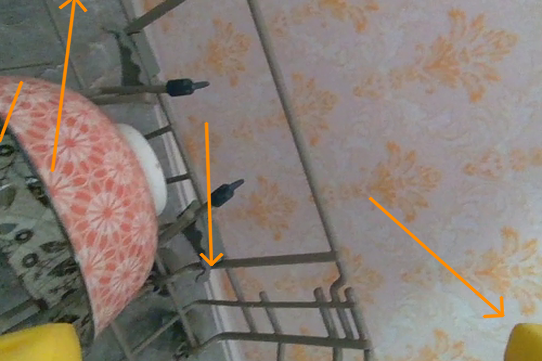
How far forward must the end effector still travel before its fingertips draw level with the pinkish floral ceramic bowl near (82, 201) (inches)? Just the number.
2.0
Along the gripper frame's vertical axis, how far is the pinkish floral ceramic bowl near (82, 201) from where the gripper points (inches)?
0.3 up
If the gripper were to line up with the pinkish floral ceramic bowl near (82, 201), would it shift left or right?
left
